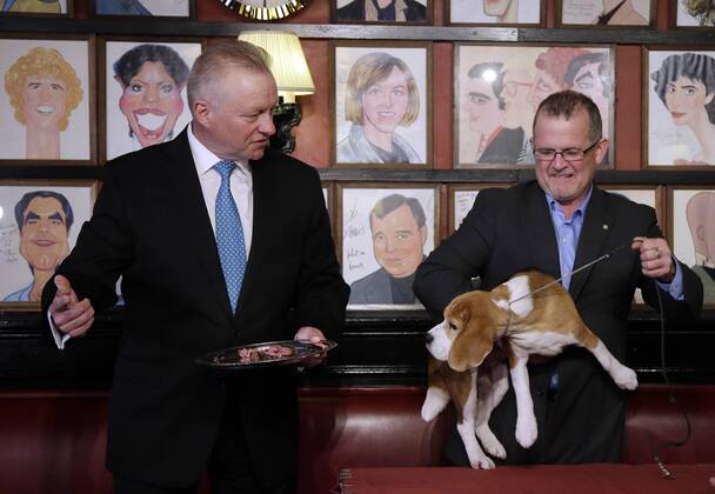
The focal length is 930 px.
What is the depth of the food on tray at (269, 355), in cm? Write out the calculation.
Opposite edges: (238, 356), (293, 351)
Physical size ≈ 13.6 cm
Apparent size = √((293 − 238)² + (356 − 351)²) = 55 px
Depth = focal length × physical size / apparent size = 930 × 13.6 / 55 = 230.0 cm
